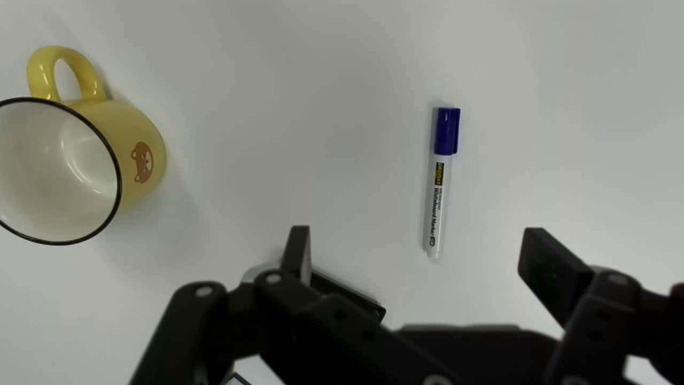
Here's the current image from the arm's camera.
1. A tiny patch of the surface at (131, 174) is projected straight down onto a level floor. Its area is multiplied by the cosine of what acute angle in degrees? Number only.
83
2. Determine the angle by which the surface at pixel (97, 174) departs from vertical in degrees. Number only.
79
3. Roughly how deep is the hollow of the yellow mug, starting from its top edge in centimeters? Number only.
7.9
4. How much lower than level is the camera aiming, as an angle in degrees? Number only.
73
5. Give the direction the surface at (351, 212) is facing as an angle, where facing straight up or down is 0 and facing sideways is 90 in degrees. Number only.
0
